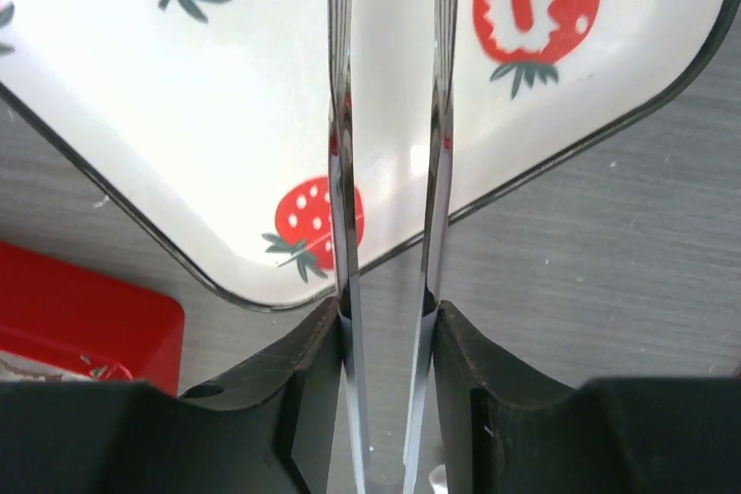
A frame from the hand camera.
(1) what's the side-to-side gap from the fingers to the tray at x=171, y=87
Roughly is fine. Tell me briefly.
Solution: Something like 4 inches to the left.
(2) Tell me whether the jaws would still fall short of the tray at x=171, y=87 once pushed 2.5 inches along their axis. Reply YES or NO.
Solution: YES
